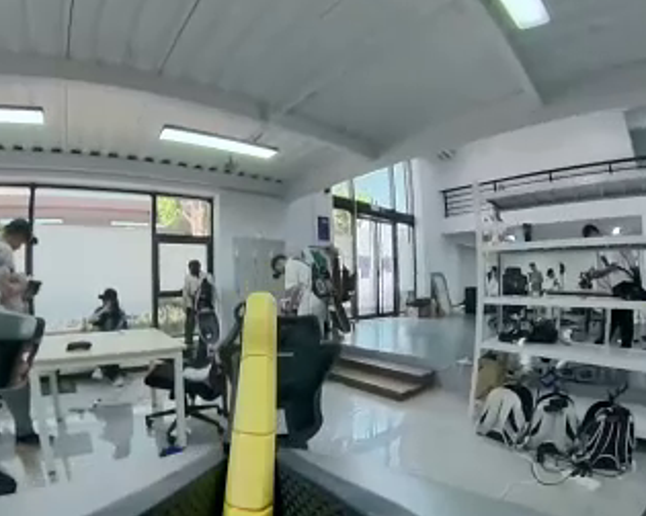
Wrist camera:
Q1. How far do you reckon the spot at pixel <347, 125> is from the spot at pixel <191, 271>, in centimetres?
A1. My estimate is 265.1 cm.

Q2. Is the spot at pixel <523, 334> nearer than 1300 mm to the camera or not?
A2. Nope.

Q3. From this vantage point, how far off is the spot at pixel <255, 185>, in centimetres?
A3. Estimated at 483.5 cm.

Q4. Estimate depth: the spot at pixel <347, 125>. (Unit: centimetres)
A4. Maybe 340.3 cm.

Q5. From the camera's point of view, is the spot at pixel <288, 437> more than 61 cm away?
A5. Yep.

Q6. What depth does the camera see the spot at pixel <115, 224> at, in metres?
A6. 3.658 m or so.

